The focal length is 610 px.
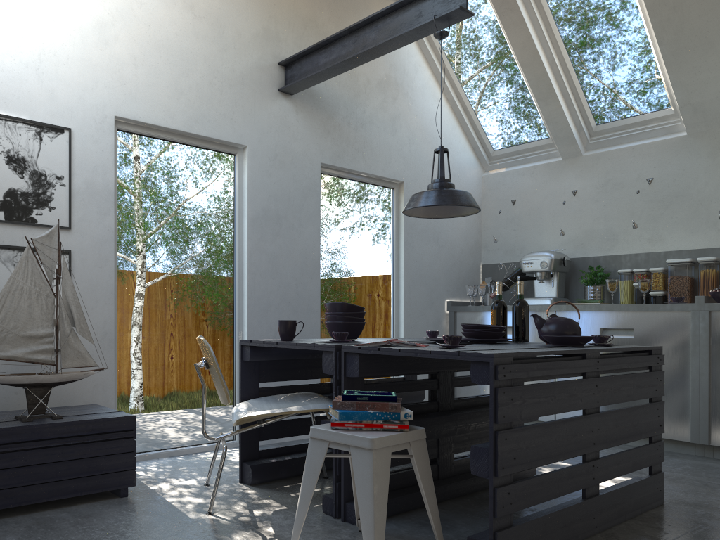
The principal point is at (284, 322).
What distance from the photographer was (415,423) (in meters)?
2.91

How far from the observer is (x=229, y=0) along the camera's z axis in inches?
167

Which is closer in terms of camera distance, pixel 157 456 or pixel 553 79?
pixel 157 456

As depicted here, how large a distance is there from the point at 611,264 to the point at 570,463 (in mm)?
2034

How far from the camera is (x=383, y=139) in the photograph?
5211 millimetres

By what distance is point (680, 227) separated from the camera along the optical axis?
4742 mm

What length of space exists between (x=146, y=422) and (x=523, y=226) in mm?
3943

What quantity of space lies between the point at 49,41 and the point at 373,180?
2740 mm

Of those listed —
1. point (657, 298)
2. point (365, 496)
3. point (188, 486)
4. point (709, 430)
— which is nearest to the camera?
point (365, 496)

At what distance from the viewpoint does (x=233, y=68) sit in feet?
14.0

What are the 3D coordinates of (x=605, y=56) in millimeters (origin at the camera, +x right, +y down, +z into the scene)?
(2517, -2067, 4781)

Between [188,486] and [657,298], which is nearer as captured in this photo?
[188,486]

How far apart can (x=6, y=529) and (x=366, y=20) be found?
3470 mm

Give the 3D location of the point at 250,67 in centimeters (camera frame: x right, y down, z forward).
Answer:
(-22, -180, 435)

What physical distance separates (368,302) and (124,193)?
228 centimetres

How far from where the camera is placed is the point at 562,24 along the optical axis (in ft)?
15.7

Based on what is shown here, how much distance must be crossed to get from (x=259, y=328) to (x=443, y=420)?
1722 mm

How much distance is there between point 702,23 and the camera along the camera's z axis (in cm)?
411

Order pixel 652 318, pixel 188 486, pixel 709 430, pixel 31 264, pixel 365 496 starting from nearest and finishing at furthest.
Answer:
pixel 365 496
pixel 31 264
pixel 188 486
pixel 709 430
pixel 652 318

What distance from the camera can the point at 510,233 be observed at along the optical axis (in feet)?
19.2

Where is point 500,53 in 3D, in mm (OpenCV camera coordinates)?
(1870, -2292, 5234)

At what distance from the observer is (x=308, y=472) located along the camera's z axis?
7.64 ft

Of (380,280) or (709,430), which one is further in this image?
(380,280)
